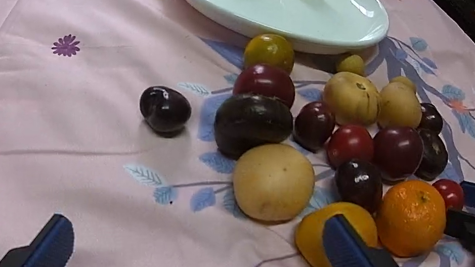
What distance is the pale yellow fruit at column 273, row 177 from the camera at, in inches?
About 5.9 in

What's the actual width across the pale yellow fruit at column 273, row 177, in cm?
About 4.3 cm

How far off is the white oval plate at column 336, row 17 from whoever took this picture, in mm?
About 314 mm

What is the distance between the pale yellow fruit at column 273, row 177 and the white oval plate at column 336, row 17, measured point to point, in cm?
About 25.3 cm

